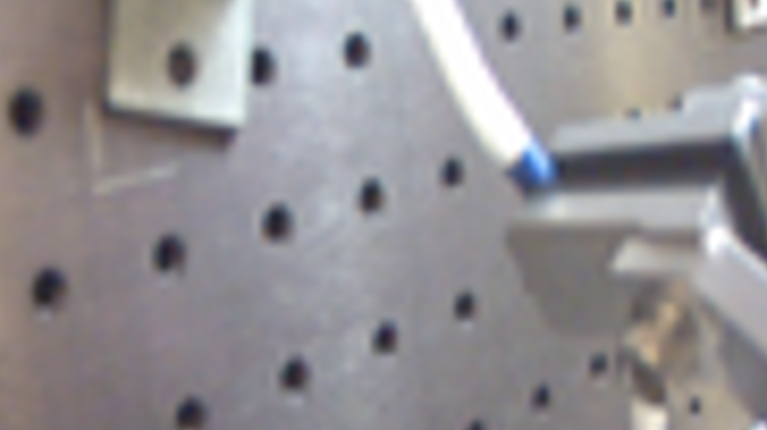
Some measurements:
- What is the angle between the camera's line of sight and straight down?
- Around 38°
